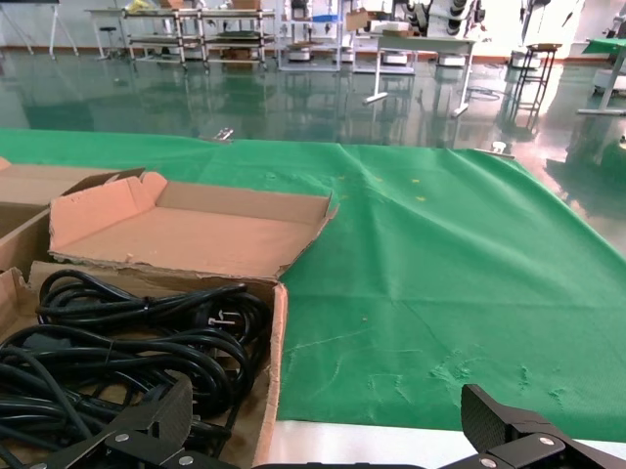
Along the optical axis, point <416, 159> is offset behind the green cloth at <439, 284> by 0.27 meters.
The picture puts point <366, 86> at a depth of 3.78 meters.
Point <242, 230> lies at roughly 0.44 meters from the camera.
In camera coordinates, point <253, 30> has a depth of 4.35 meters.
